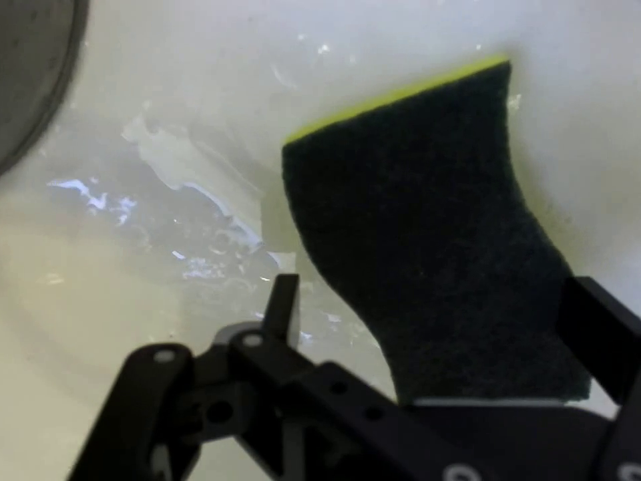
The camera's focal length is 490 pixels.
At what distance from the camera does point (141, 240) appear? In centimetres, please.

18.0 cm

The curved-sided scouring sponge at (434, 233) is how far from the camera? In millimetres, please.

149 mm

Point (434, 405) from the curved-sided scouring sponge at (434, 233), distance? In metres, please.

0.064 m

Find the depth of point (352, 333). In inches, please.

7.2 in

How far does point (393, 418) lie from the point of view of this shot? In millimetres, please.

82 mm

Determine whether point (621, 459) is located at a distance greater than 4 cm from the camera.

Yes

